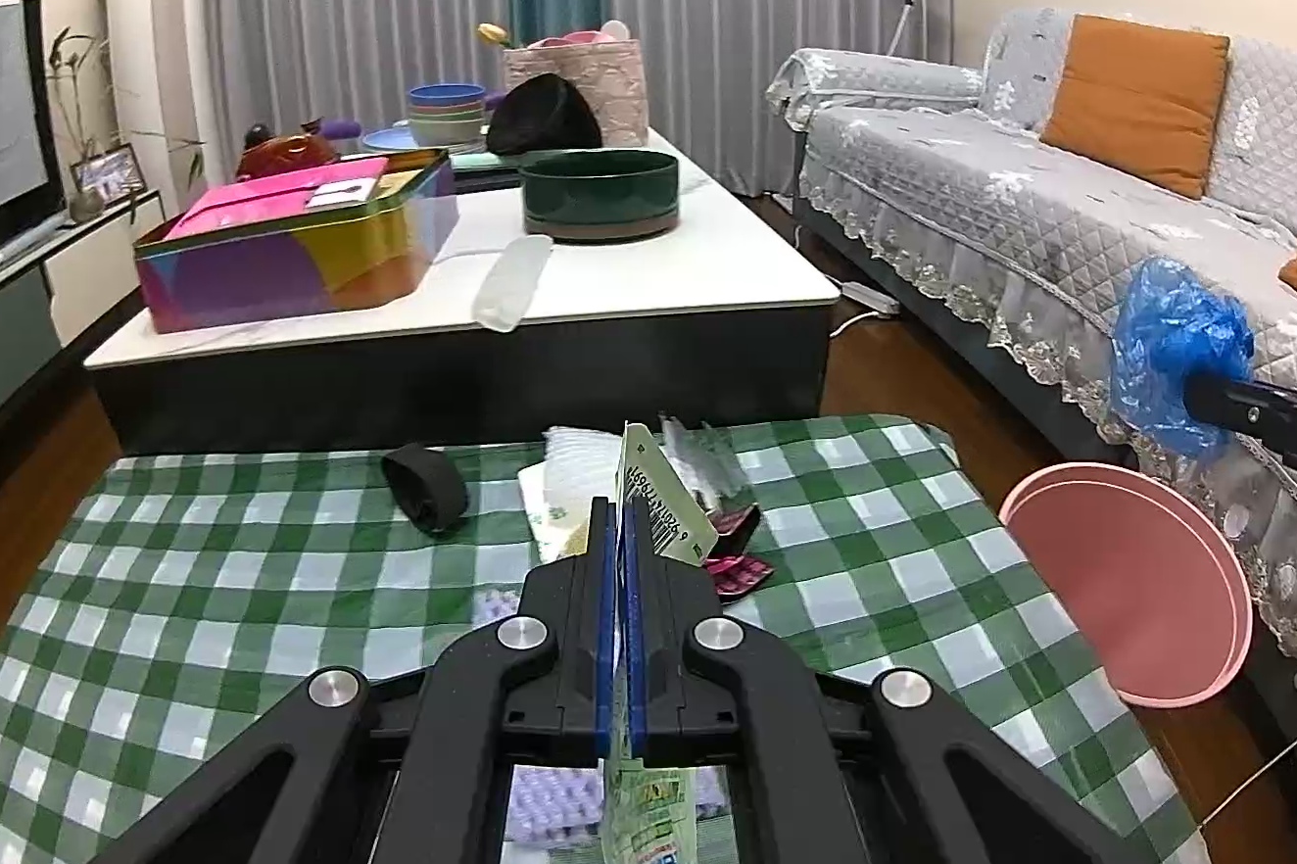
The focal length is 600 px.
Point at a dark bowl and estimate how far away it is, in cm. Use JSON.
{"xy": [585, 195], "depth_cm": 48.0}
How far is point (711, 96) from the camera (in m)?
2.087
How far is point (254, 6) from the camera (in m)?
1.659
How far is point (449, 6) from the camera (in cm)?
180.8
